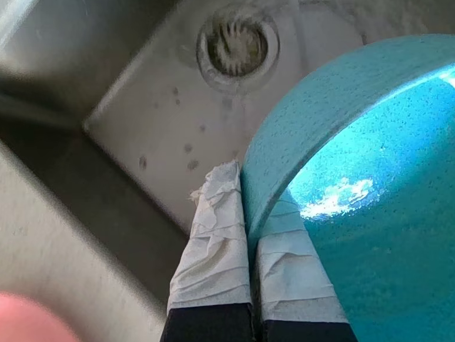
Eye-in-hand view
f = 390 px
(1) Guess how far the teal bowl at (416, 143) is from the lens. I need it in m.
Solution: 0.147 m
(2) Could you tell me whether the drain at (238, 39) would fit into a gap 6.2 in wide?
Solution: yes
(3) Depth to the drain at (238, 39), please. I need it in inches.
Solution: 20.2 in
